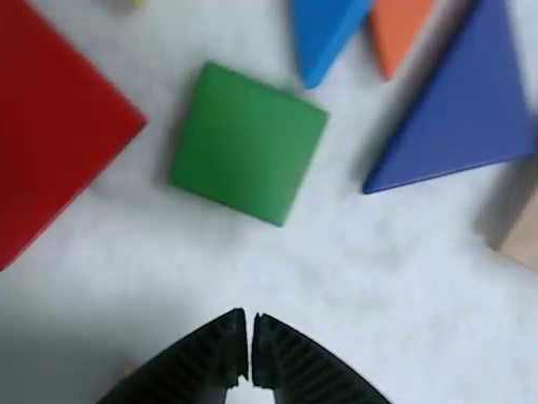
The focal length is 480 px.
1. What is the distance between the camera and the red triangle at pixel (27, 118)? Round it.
From where the picture was taken, the red triangle at pixel (27, 118) is about 13 centimetres away.
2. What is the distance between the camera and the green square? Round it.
From where the picture was taken, the green square is about 14 centimetres away.
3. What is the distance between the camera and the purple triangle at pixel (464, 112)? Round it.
From where the picture was taken, the purple triangle at pixel (464, 112) is about 13 centimetres away.
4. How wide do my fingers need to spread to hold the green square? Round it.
The green square is approximately 4 centimetres in width.
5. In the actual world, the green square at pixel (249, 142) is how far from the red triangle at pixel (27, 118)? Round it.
The real-world distance between the green square and the red triangle at pixel (27, 118) is approximately 6 centimetres.
